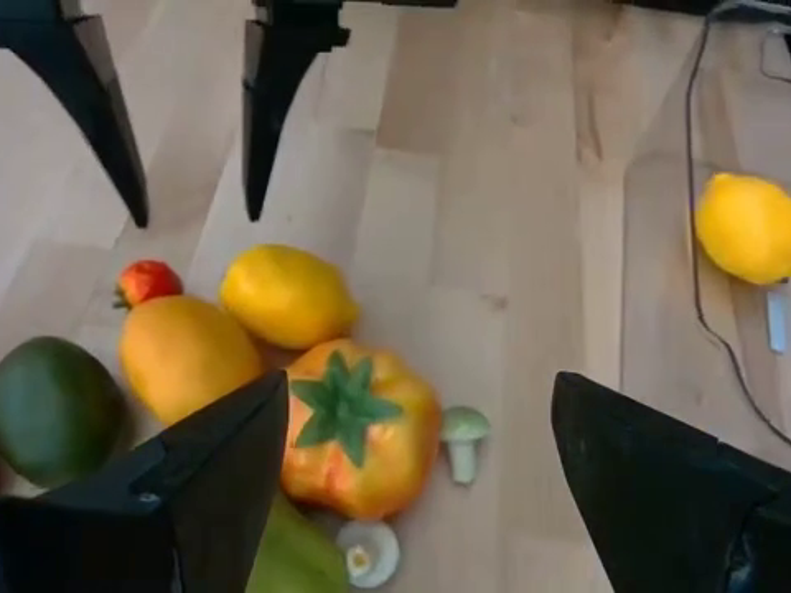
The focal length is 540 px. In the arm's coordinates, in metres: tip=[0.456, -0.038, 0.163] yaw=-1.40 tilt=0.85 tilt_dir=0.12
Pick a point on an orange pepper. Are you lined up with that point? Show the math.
Orange pepper: at (356, 424)
Spot straight below the gripper: (385, 491)
Error right in the picture ≈ -0.012 m
Error up in the picture ≈ 0.024 m
Picture right, in the arm's axes = (cos(yaw), sin(yaw)) = (cos(-1.40), sin(-1.40)) = (0.170, -0.985)
Picture up, in the arm's axes = (-sin(yaw), cos(yaw)) = (0.985, 0.170)
Move = error right × picture right + error up × picture up = -0.012 × (0.170, -0.985) + 0.024 × (0.985, 0.170) = (0.022, 0.016) m
New position = tip + move = (0.456, -0.038) + (0.022, 0.016) = (0.478, -0.022) m
Length of the move = √(0.022² + 0.016²) = 0.027 m
Lined up (within 0.02 m)? 0.027 ≥ 0.02, so no
